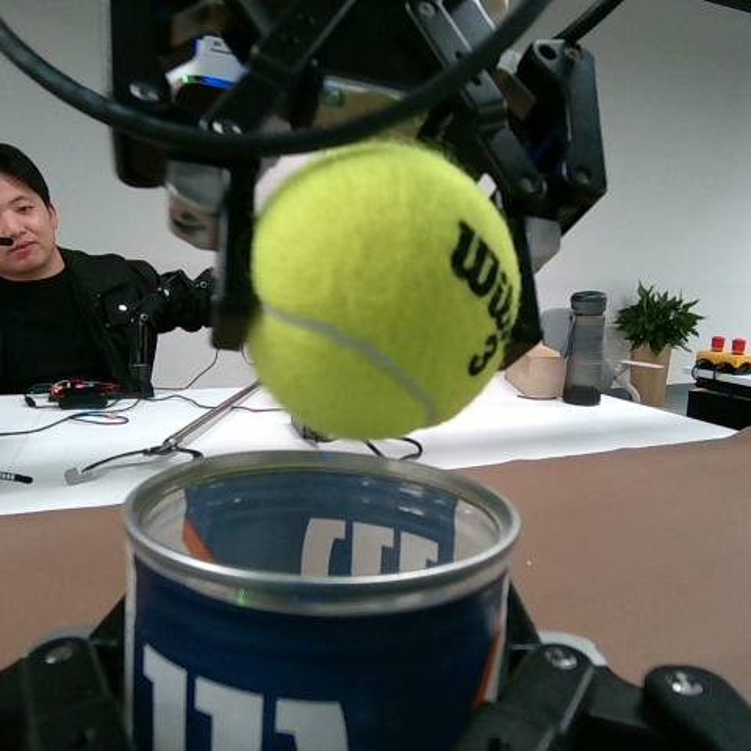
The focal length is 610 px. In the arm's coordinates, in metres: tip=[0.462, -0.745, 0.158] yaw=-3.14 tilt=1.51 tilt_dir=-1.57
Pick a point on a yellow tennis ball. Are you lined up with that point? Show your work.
Yellow tennis ball: pixel (379, 288)
Where the gripper would land, going straight down: (329, 611)
Offset right in the image ≈ 0.010 m
Offset up in the image ≈ -0.020 m, ignoring height (the point only appears above the landing spot because of the viewpoint)
Image right, in the arm's axes = (cos(yaw), sin(yaw)) = (cos(-3.14), sin(-3.14)) = (-1.000, -0.002)
Image up, in the arm's axes = (-sin(yaw), cos(yaw)) = (0.002, -1.000)
Move = offset right × image right + offset up × image up = 0.010 × (-1.000, -0.002) + (-0.020) × (0.002, -1.000) = (-0.010, 0.020) m
Goal = tip + move = (0.462, -0.745) + (-0.010, 0.020) = (0.452, -0.725) m
Distance to move = √((-0.010)² + 0.020²) = 0.022 m
Lined up (within 0.02 m)? 0.022 ≥ 0.02, so no
